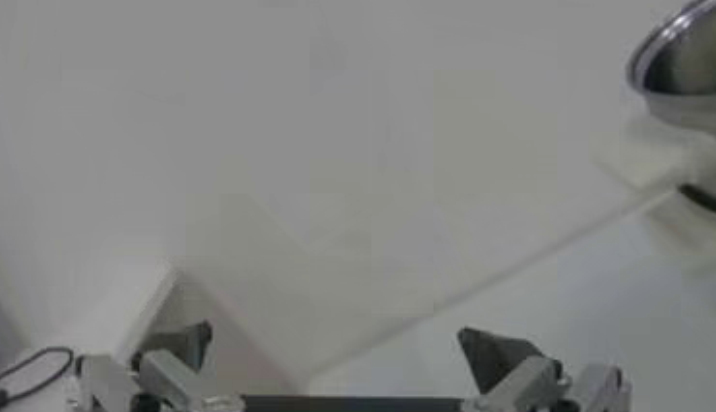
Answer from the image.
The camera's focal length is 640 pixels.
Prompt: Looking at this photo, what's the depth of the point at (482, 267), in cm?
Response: Roughly 73.4 cm.

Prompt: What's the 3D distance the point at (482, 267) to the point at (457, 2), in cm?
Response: About 29.2 cm apart.

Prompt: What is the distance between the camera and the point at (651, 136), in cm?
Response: Roughly 37.4 cm.

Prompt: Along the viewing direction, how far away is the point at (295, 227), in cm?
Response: I'd estimate 72.0 cm.

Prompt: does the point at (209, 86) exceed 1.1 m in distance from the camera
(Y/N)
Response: N

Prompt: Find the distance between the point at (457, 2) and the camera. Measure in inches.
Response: Around 25.6 in.

